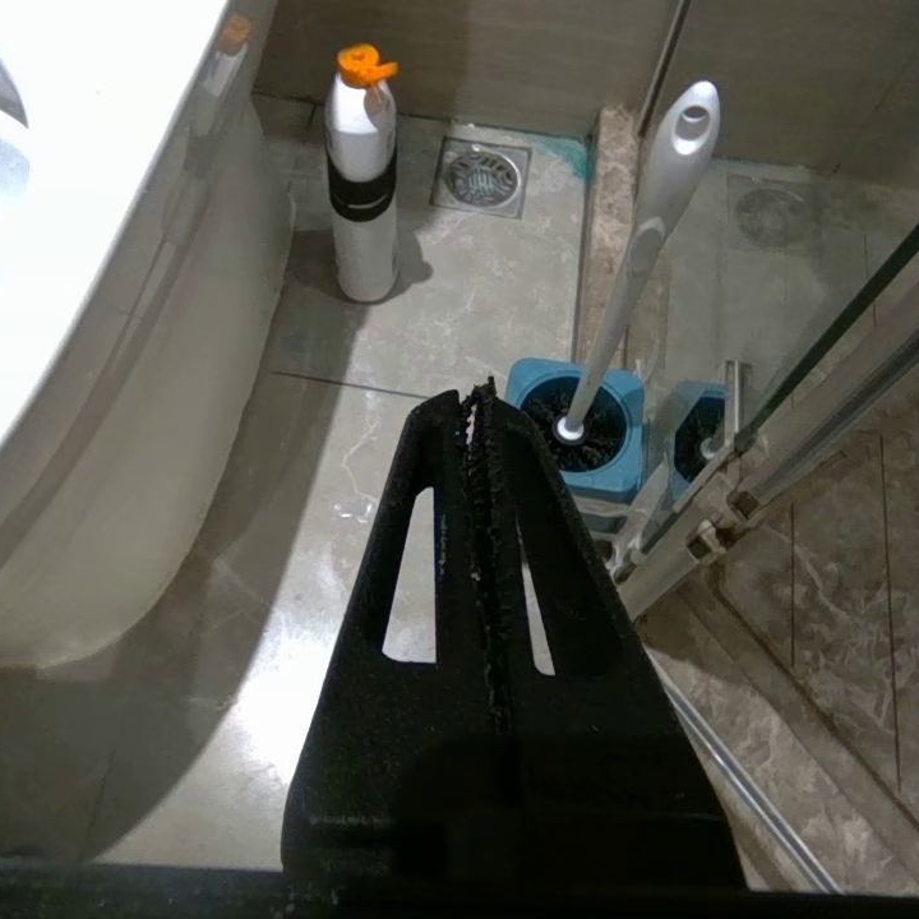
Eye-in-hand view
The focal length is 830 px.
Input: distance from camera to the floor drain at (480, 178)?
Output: 89.2 centimeters from the camera.
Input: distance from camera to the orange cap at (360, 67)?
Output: 58.6 centimeters from the camera.
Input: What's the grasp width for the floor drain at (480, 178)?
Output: 9.8 centimeters, roughly.
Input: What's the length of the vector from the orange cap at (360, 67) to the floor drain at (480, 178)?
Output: 33.1 centimeters
